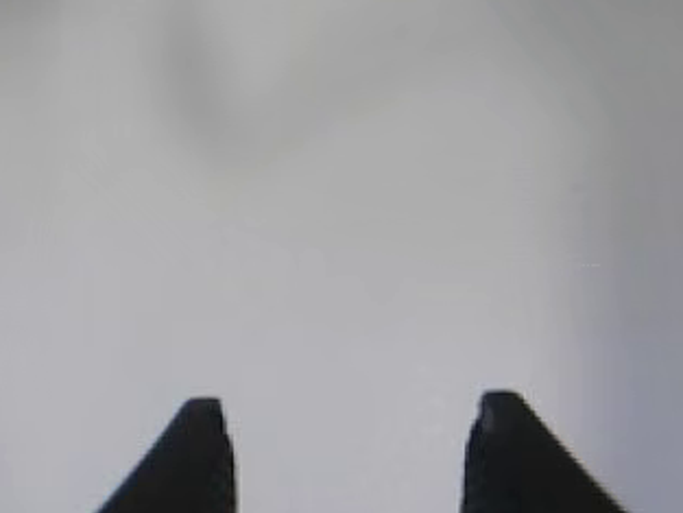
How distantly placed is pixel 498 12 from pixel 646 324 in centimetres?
8.3

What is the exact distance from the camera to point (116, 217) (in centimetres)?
27.2

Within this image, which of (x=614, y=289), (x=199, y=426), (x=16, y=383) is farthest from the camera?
(x=16, y=383)

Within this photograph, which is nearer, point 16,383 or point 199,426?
point 199,426

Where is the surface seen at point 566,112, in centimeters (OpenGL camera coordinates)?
(5.3, 3.4, -25.1)

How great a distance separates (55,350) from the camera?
28.2 cm

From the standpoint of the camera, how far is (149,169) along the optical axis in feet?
0.879

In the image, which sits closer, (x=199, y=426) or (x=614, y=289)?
(x=199, y=426)

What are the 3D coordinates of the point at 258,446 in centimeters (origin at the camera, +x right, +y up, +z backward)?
(-2.1, -4.9, -28.0)

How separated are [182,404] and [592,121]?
0.413 feet

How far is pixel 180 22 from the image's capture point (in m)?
0.259

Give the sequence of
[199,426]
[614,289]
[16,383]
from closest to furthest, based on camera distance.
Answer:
1. [199,426]
2. [614,289]
3. [16,383]

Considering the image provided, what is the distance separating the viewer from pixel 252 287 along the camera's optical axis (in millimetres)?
271

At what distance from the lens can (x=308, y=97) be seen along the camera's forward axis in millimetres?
258

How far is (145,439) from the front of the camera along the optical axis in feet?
0.933

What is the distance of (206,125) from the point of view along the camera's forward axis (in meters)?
0.264

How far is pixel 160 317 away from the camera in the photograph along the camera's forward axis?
0.276 metres

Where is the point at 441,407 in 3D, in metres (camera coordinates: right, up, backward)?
(0.025, -0.038, -0.271)

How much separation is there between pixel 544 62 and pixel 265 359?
102mm

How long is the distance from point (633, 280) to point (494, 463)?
167mm

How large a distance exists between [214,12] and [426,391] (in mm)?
108

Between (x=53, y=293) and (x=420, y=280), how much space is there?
0.095 m
